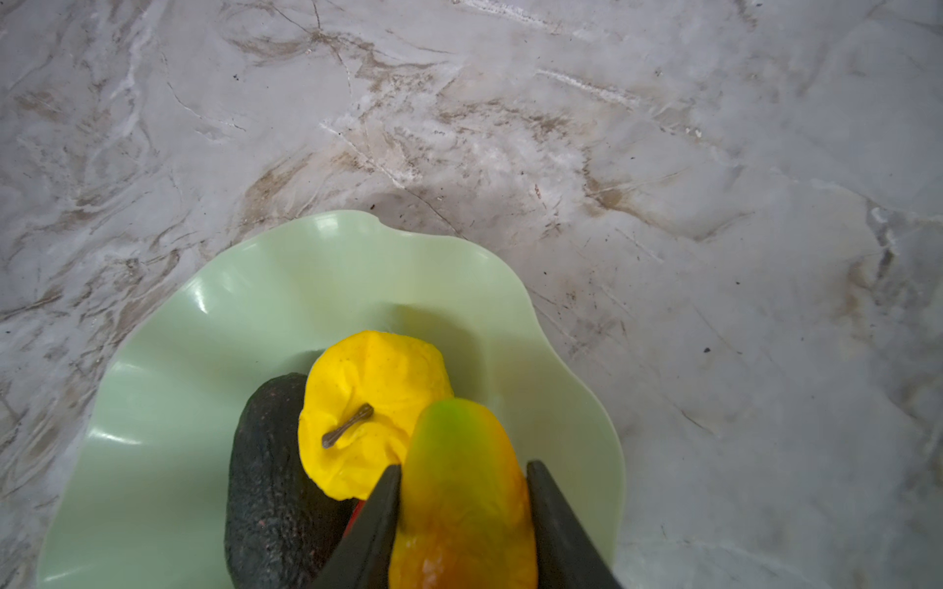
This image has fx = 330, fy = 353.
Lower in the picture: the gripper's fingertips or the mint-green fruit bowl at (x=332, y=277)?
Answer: the gripper's fingertips
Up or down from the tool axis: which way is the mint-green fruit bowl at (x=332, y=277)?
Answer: up
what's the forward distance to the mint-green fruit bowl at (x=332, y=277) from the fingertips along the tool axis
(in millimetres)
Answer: 83
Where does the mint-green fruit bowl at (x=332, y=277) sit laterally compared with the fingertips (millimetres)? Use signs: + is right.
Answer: -61
